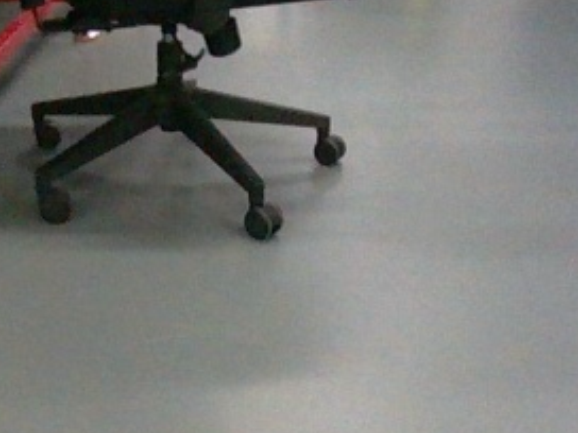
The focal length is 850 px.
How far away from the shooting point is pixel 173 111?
1.61 metres

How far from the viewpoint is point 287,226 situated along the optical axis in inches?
59.75

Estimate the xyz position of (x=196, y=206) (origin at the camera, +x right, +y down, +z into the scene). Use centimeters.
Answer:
(-17.1, -1.6, 156.7)

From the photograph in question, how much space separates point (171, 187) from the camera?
1.65 metres

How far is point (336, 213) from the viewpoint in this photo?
157.4 centimetres

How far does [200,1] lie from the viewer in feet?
4.39

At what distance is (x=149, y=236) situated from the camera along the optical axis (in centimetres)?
144.8

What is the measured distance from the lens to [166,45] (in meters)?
1.62

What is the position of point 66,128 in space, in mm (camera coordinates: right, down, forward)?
(-502, -199, 1911)

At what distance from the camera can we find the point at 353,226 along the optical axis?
153.0cm

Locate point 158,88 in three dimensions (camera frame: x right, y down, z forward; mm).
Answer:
(-251, -243, 1637)

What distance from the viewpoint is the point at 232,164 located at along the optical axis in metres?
1.50
